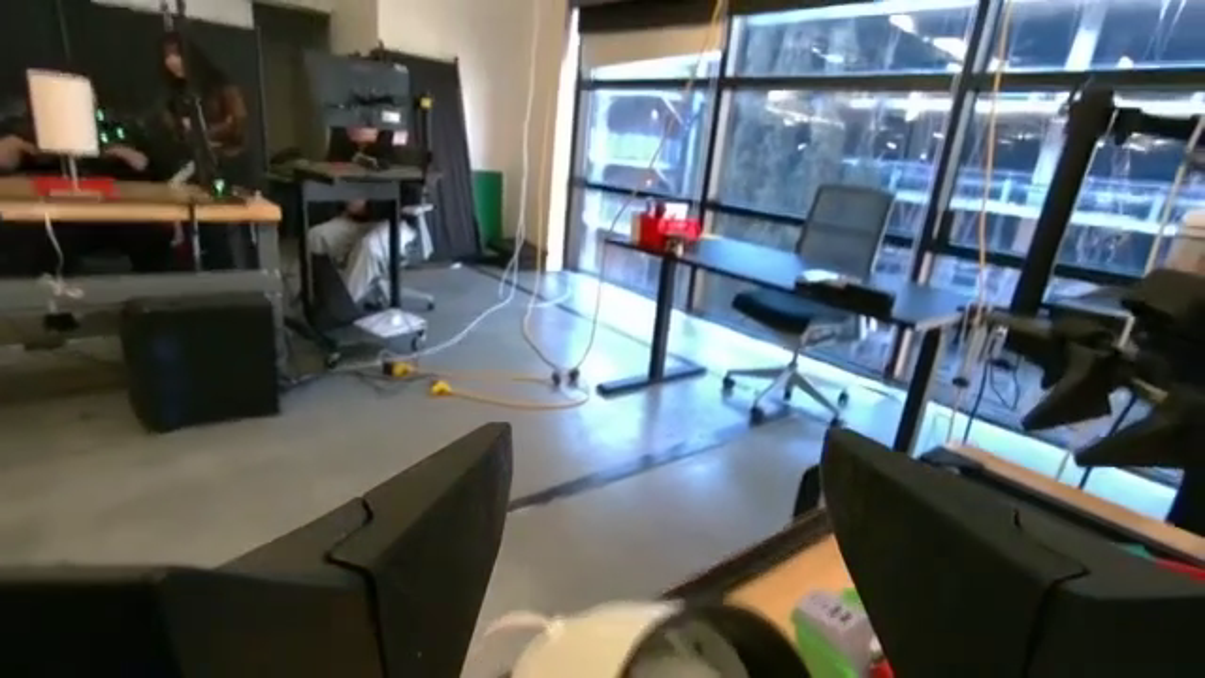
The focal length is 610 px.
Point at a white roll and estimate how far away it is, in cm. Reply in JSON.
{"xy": [61, 91], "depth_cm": 200.5}
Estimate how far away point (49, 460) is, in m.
2.044
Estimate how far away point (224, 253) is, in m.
2.591
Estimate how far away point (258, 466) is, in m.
2.144
